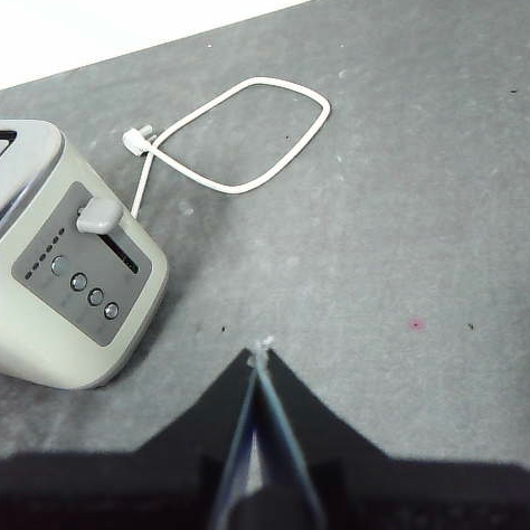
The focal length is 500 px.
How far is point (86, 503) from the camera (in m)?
0.053
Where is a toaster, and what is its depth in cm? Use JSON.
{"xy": [29, 266], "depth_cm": 33.4}
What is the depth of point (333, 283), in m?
0.418
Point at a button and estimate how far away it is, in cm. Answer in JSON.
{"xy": [79, 281], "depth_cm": 36.9}
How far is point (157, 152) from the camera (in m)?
0.598
